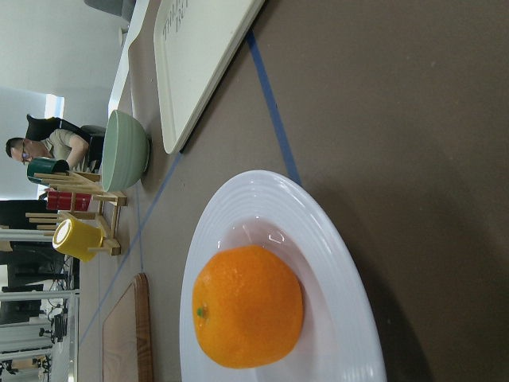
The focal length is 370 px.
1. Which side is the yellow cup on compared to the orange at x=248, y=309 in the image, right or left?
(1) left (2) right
(1) left
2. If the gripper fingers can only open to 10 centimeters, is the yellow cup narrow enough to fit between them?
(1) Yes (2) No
(1) Yes
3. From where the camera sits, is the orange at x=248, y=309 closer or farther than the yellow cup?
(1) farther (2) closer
(2) closer
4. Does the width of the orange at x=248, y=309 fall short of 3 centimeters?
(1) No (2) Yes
(1) No
